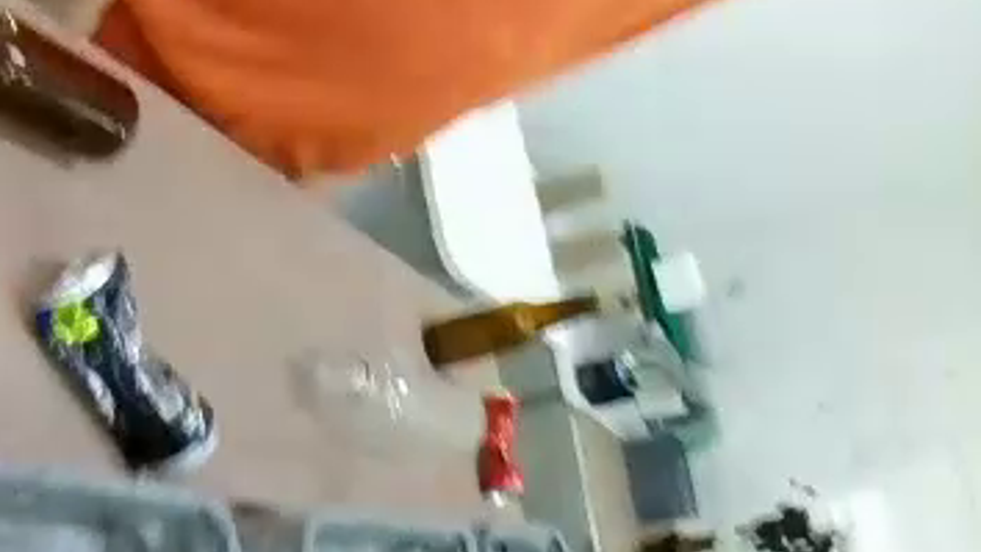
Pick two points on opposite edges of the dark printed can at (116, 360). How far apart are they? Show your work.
Physical span: about 13.0 cm
Endpoints: (63, 270), (180, 469)
Span in the image = sqrt((180 - 63)^2 + (469 - 270)^2) = 231 px
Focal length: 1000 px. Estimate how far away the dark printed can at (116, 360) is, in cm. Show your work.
Distance = focal length * physical span / span in the image = 1000 * 13.0 / 231 = 56.3 cm
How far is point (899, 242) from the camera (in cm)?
327.2
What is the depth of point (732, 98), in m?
3.04
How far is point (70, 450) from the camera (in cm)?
53.6
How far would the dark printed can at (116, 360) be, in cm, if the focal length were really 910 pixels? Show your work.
Distance = focal length * physical span / span in the image = 910 * 13.0 / 231 = 51.2 cm
